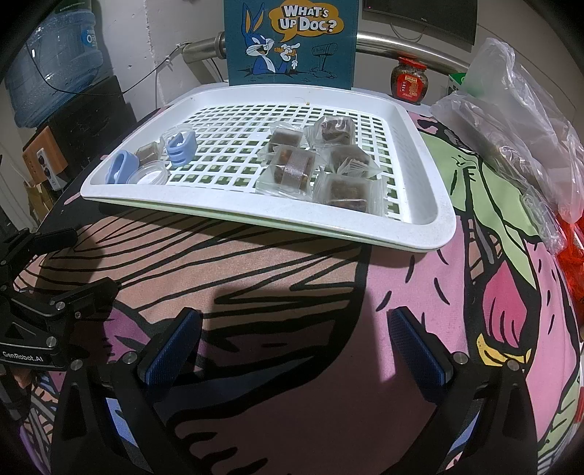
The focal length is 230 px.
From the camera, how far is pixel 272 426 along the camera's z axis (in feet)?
0.26

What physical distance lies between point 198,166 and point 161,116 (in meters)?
0.14

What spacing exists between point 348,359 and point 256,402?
5.0 centimetres

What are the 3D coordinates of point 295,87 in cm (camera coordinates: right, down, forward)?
(0.3, -21.8, 25.5)

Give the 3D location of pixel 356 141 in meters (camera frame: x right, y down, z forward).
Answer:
(0.063, -0.103, 0.202)

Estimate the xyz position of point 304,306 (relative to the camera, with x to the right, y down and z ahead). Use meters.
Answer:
(0.006, 0.033, 0.118)

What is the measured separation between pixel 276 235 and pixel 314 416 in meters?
0.11

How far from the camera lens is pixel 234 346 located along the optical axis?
10.4 centimetres

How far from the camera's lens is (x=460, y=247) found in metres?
0.14

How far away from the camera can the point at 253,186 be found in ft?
0.52

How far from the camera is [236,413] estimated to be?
83mm

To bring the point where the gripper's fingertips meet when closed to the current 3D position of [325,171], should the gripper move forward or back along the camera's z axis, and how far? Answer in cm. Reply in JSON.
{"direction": "forward", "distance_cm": 2.0}

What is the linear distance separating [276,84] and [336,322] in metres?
0.31

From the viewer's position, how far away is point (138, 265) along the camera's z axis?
133 millimetres

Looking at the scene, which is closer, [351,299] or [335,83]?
[351,299]

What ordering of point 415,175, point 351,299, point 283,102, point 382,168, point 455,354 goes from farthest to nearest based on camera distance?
point 283,102 > point 382,168 > point 415,175 > point 351,299 > point 455,354

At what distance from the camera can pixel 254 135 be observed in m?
0.21

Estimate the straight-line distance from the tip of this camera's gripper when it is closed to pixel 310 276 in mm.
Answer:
20

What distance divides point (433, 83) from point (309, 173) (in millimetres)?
512

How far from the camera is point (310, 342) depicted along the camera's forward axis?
0.11m

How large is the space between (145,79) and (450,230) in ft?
2.09

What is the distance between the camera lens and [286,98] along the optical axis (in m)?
0.27

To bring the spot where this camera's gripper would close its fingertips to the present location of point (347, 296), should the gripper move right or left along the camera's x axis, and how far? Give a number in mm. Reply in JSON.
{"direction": "right", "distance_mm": 29}

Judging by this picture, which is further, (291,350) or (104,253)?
(104,253)

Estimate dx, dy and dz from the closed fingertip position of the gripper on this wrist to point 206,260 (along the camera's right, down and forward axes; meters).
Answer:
(-0.057, -0.027, 0.007)

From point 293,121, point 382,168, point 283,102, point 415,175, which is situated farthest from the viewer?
point 283,102

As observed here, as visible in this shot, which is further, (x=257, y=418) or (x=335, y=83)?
(x=335, y=83)
